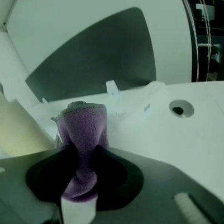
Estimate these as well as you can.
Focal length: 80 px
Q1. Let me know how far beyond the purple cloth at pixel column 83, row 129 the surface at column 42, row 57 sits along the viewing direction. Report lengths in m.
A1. Approximately 0.355 meters

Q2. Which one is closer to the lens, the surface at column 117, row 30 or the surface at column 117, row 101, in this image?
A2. The surface at column 117, row 30

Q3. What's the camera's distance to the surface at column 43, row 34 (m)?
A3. Approximately 0.322 meters

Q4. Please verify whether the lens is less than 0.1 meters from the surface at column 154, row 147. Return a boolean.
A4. False

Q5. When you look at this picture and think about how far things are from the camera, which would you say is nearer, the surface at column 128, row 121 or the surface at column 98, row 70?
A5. The surface at column 128, row 121

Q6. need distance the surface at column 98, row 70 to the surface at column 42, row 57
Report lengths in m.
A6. Approximately 0.591 meters

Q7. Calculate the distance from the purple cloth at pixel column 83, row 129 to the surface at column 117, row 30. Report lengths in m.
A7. Approximately 0.278 meters

